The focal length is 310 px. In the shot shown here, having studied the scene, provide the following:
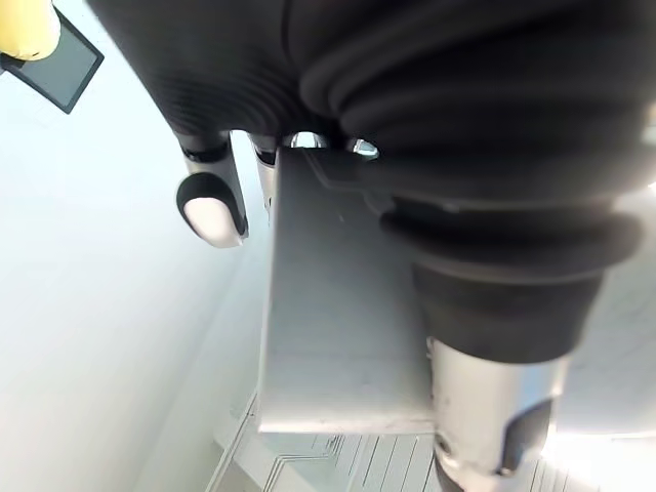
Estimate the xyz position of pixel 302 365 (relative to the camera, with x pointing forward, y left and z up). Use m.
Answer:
(0.079, 0.008, -0.028)

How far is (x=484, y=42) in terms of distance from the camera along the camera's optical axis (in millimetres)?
45

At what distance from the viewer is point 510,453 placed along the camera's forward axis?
0.066 meters

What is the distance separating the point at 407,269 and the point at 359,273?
0.042ft

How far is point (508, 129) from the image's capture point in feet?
0.159

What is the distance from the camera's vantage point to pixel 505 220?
56mm

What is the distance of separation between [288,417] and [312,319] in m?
0.025

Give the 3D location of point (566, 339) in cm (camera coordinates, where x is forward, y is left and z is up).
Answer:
(6.1, -4.5, -1.7)

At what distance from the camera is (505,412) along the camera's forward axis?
0.211 feet

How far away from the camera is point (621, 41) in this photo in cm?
4.3

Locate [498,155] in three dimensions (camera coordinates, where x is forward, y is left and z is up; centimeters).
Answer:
(5.0, -2.6, 1.6)

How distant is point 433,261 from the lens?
61 millimetres

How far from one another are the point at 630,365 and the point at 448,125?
0.083 meters

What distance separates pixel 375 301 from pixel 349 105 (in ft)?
0.154

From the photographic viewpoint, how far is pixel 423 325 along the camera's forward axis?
0.263 ft

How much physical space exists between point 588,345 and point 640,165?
0.046 meters

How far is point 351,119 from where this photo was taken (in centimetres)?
6.3

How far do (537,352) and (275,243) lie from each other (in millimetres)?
63

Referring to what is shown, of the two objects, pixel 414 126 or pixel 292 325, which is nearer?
pixel 414 126

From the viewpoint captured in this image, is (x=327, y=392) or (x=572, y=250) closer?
(x=572, y=250)

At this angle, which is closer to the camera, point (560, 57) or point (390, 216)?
point (560, 57)
